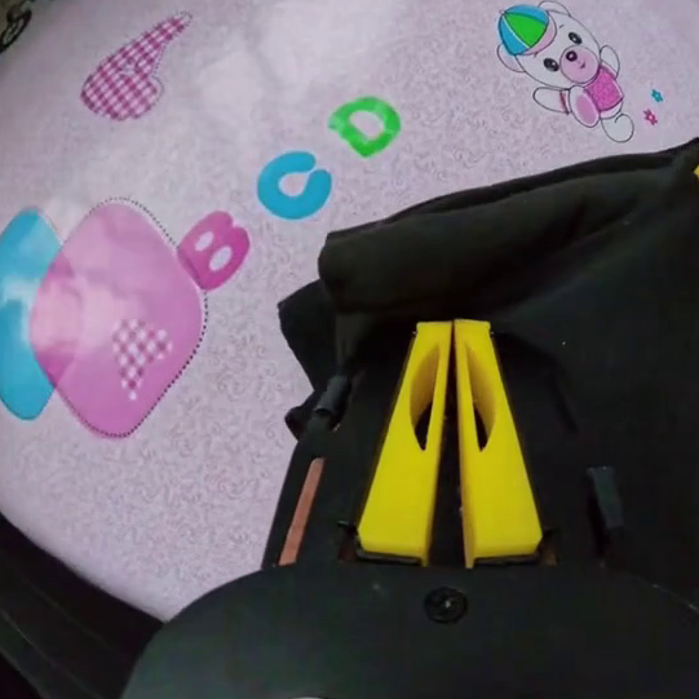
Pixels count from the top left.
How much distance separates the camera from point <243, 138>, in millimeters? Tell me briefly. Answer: The range from the camera to point <243, 138> is 208 millimeters.
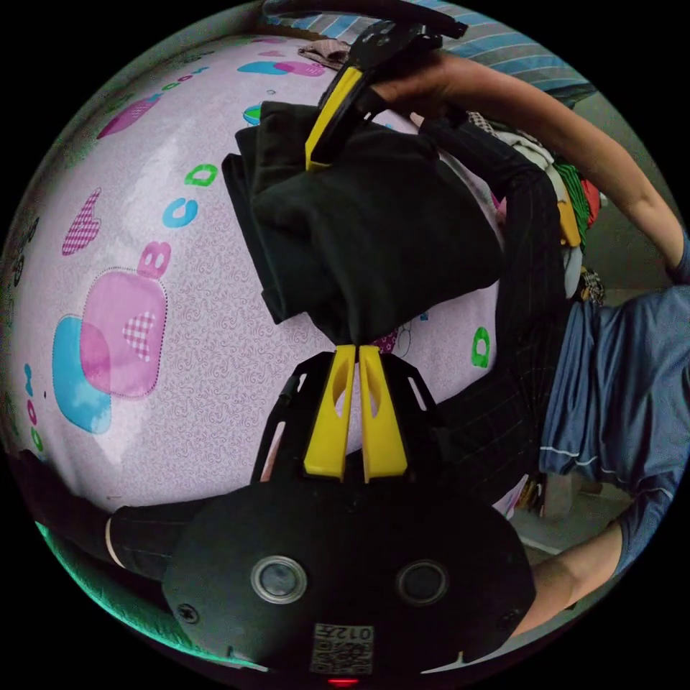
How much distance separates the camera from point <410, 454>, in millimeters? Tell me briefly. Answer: The range from the camera to point <410, 454> is 66 millimeters.
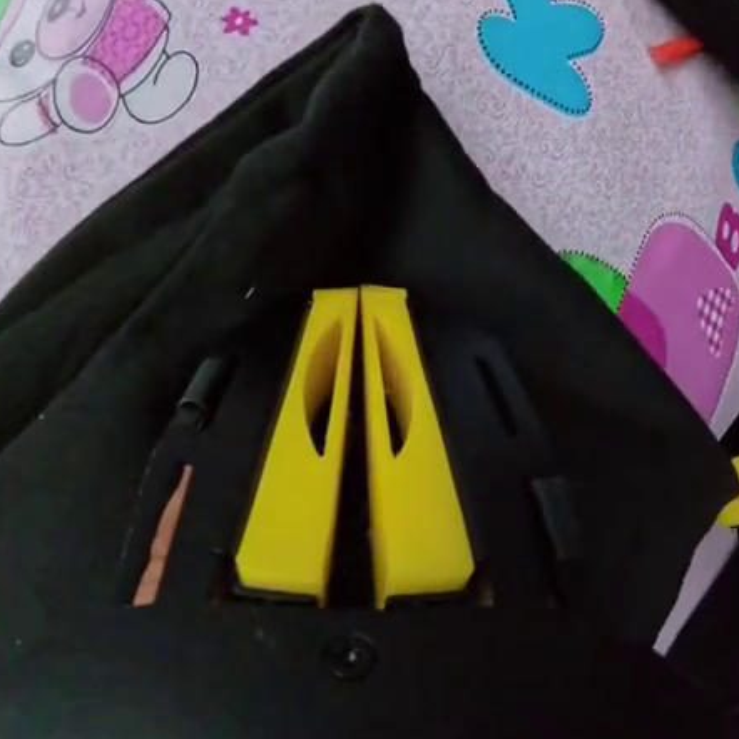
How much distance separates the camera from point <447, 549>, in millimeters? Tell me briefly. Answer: The range from the camera to point <447, 549> is 71 millimeters.
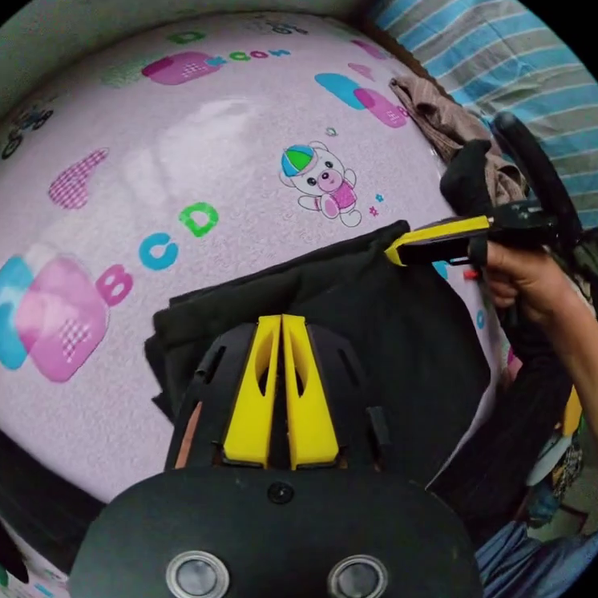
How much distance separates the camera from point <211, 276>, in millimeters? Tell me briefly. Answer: The range from the camera to point <211, 276> is 234 millimeters.
